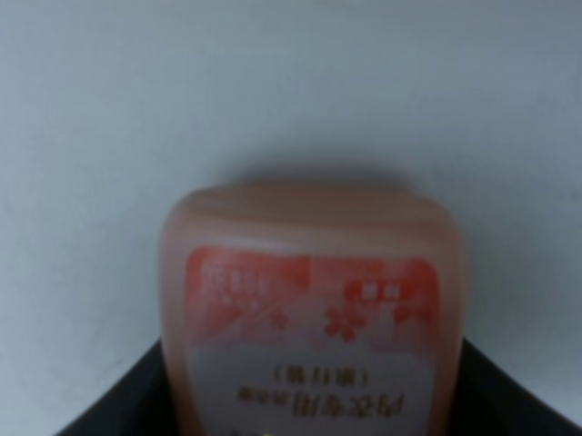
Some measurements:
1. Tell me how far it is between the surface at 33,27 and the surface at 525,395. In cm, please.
Approx. 12.9 cm
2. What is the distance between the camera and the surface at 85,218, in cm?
Approx. 13.3 cm
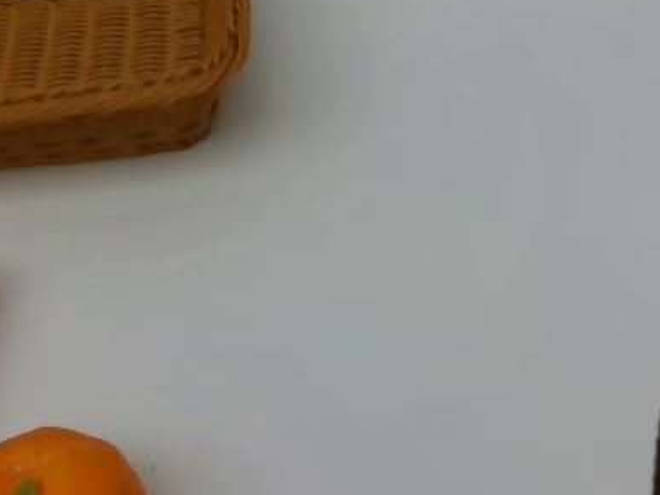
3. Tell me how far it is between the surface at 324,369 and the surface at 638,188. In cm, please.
Approx. 18.4 cm
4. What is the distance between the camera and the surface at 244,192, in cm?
Approx. 53.2 cm
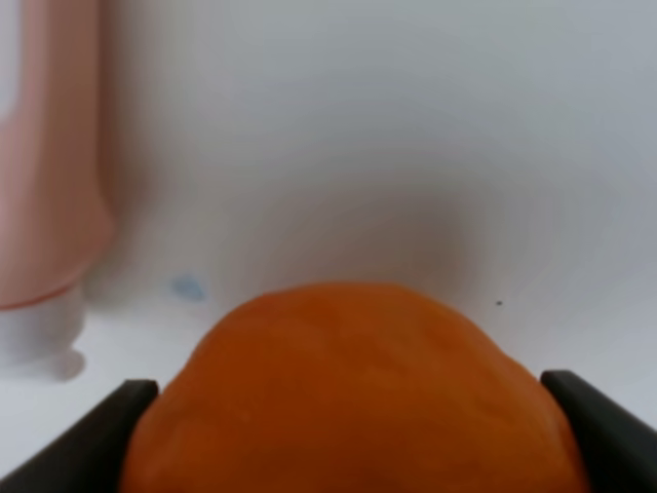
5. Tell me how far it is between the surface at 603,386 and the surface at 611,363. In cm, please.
Approx. 0.8 cm
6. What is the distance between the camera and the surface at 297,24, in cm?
Approx. 14.3 cm
